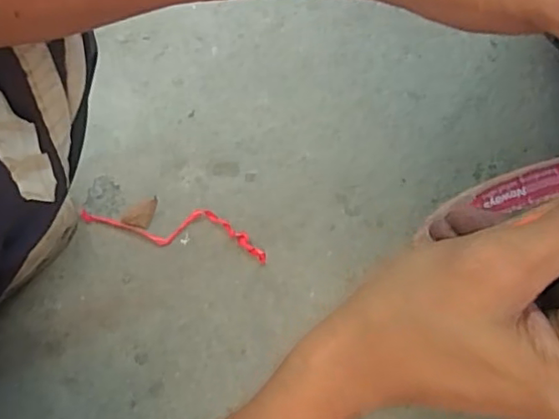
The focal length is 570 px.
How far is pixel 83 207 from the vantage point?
0.64m

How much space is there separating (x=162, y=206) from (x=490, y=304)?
0.49 m

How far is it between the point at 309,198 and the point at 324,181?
0.086ft

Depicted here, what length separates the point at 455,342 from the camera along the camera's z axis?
0.20 meters

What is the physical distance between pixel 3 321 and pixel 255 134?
0.35 m

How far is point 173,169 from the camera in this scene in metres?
0.65

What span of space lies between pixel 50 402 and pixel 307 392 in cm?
46.2

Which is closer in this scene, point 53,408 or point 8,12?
point 8,12

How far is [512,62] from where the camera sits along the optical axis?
710mm

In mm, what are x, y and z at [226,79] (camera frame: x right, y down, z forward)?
(-64, -152, 672)

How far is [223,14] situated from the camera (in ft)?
2.30

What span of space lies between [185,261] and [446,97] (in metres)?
0.36

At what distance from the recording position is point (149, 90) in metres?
0.67

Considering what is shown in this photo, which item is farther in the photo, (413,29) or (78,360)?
(413,29)

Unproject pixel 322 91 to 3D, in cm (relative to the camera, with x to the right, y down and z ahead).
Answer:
(4.9, -13.8, 67.9)

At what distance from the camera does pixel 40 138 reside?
0.29 meters

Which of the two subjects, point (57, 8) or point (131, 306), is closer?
point (57, 8)

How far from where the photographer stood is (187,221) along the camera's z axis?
0.64 meters

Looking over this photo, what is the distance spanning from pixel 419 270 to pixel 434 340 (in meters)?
0.03

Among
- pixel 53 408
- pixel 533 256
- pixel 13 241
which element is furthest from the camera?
pixel 53 408

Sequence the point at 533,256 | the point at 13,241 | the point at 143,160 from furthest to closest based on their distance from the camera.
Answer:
1. the point at 143,160
2. the point at 13,241
3. the point at 533,256

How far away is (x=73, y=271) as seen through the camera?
0.62 meters

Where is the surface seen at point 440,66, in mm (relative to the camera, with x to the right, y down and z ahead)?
(189, -169, 696)
